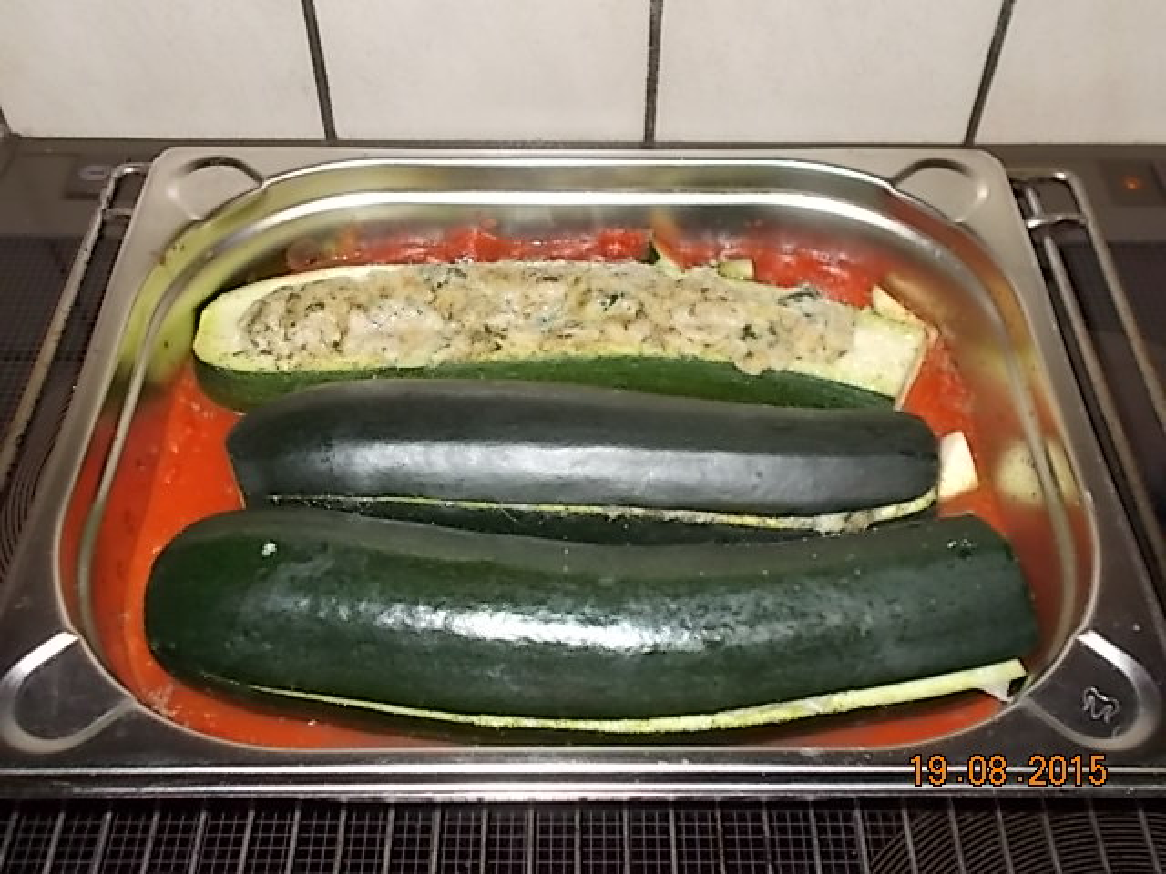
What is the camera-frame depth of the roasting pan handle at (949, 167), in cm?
49.5
